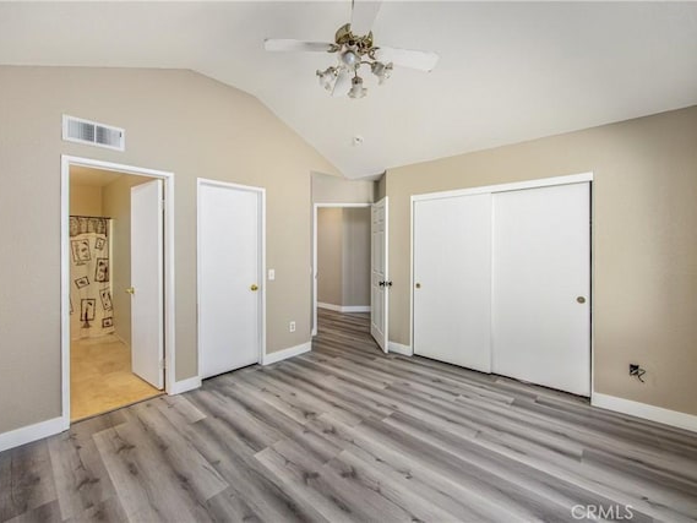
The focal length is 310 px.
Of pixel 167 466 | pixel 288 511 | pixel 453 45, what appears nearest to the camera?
pixel 288 511

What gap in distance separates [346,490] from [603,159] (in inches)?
129

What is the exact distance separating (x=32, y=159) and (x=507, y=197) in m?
4.09

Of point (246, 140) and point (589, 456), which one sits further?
point (246, 140)

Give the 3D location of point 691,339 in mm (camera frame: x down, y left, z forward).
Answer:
(597, -2603, 2500)

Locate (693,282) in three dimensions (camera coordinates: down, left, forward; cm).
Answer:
(16, -260, 248)

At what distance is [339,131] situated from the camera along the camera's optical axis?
3696mm

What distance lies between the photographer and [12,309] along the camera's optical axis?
202 centimetres

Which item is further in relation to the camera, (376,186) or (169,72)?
(376,186)

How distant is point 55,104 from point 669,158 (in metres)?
4.65

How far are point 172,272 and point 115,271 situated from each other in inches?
98.1

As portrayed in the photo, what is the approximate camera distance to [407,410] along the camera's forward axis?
105 inches

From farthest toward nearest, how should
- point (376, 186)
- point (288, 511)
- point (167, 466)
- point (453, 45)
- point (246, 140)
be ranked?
point (376, 186) → point (246, 140) → point (453, 45) → point (167, 466) → point (288, 511)

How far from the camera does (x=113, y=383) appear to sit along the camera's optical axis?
3.02 m

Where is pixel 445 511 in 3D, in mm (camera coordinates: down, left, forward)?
(1306, -500, 1653)

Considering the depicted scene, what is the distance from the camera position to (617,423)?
2.58 metres

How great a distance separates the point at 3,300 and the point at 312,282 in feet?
11.3

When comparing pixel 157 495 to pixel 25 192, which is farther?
pixel 25 192

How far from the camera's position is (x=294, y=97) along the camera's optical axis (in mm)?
3303

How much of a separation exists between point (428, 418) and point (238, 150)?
318 centimetres

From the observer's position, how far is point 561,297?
10.1 feet

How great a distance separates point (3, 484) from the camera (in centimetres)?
171

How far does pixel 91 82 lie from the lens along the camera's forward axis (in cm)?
232
